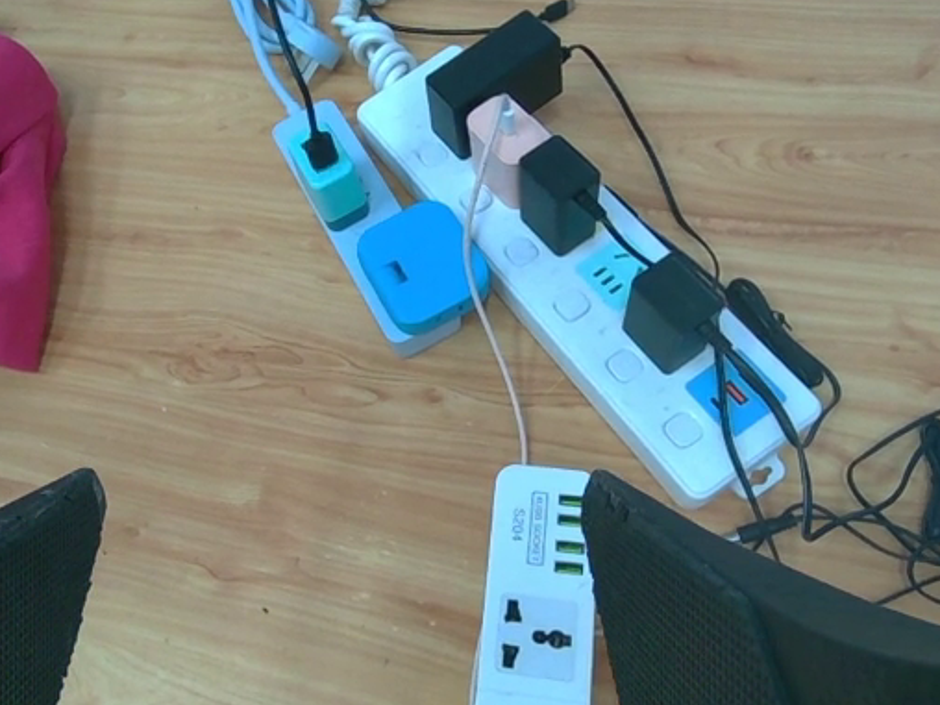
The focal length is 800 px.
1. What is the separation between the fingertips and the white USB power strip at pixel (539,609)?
Around 237 millimetres to the white USB power strip at pixel (539,609).
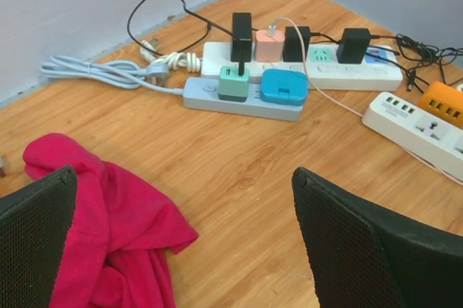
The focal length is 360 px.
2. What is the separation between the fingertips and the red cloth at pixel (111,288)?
Around 265 millimetres to the red cloth at pixel (111,288).
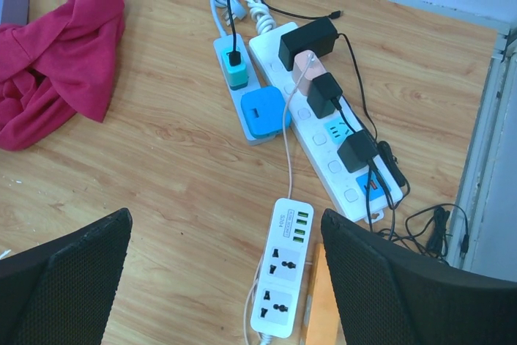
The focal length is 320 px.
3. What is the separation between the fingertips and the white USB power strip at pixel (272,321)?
Around 259 millimetres to the white USB power strip at pixel (272,321).
